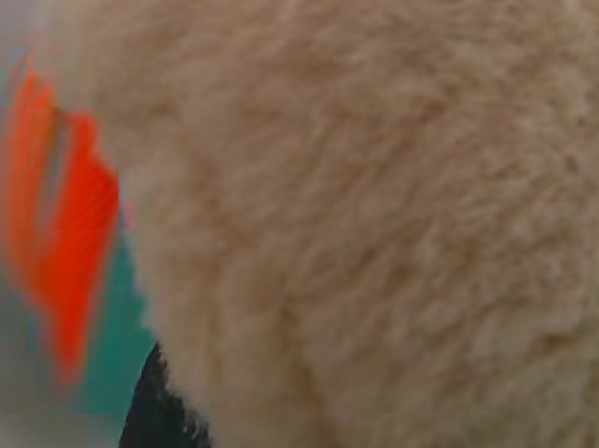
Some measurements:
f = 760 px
**Guess how far the spot at (x=131, y=67) is from the lens. (Unit: cm) Return JSON.**
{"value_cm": 6.0}

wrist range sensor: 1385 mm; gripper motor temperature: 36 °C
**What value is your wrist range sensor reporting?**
1385 mm

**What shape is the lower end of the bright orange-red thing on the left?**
Narrow and tapering

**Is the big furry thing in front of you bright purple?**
No, the big furry thing is tan or light brown.

**How far off is the spot at (x=236, y=54) from whoever took this picture? (Unit: cm) Return JSON.**
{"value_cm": 5.7}

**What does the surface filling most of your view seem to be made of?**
It seems to be made of soft, fluffy plush fabric or fur.

**The plush toy near (x=431, y=157) — depth? (Unit: cm) Return JSON.**
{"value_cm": 5.5}

**Please tell me the depth of the spot at (x=217, y=58) as seen from the camera. (Unit: cm) Return JSON.**
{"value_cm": 5.7}

